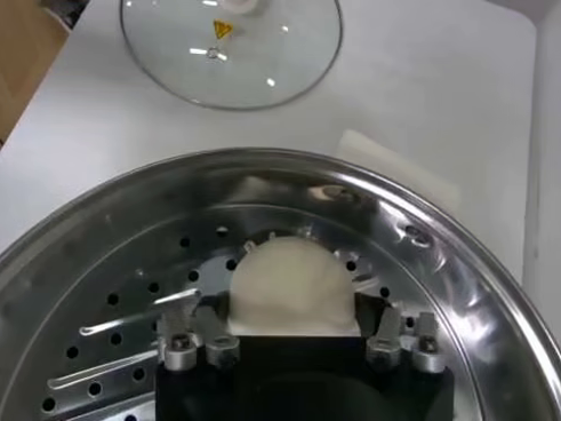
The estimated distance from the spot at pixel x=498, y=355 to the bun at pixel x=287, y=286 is 11.5 cm.
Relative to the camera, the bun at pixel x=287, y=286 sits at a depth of 22.1 cm.
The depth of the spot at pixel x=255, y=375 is 14.2 cm.
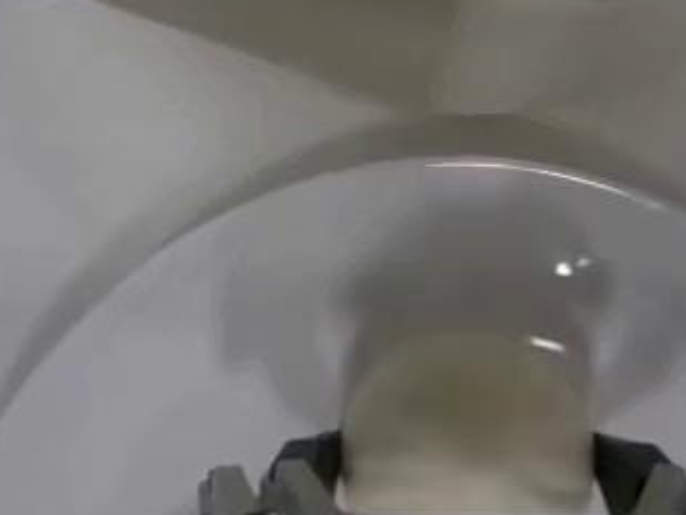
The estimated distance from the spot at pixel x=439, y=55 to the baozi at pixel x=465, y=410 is 12.1 cm.
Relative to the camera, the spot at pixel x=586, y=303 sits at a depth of 23.0 cm.
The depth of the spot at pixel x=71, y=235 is 25.1 cm.
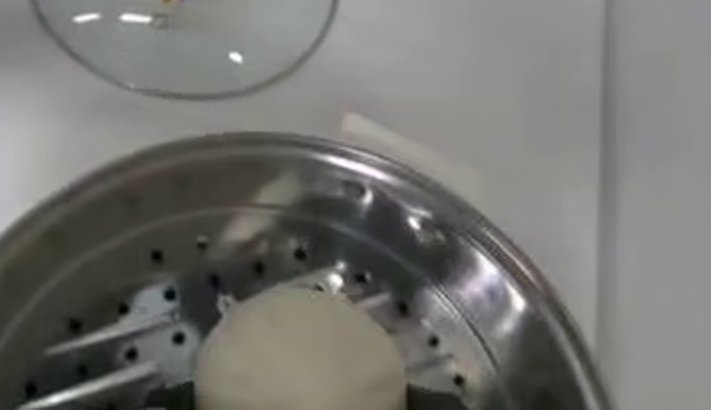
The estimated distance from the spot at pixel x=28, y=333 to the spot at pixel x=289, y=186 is 14.3 cm.
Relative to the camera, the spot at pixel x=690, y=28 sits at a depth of 57.5 cm.
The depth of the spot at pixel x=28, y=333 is 29.1 cm.
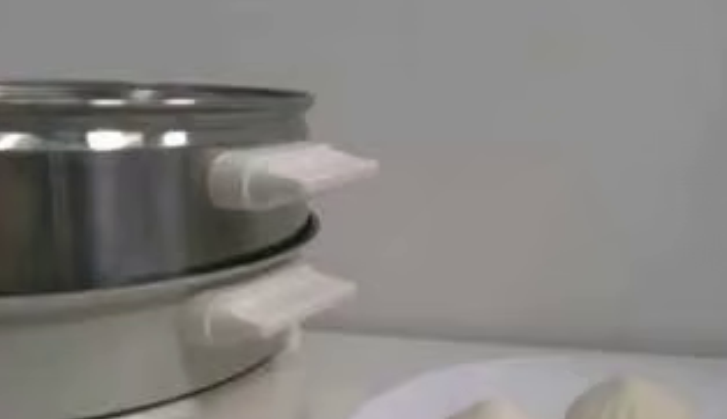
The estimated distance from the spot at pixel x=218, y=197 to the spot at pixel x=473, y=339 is 41.0 cm.
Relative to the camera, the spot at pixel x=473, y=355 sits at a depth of 64.0 cm.
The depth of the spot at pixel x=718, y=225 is 62.7 cm.
